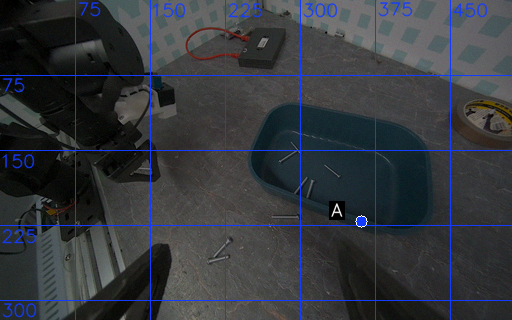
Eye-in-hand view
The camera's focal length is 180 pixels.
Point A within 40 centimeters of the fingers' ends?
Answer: Yes.
